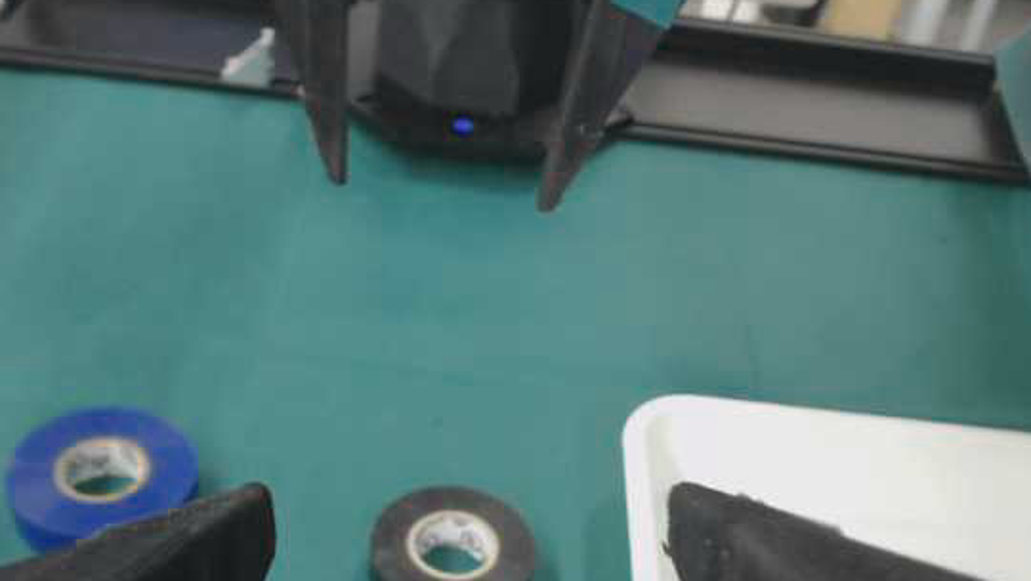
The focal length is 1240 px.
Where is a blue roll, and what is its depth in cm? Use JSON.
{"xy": [94, 471], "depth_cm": 50.4}
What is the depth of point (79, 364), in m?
0.56
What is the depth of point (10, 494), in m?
0.47
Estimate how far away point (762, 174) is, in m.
0.77
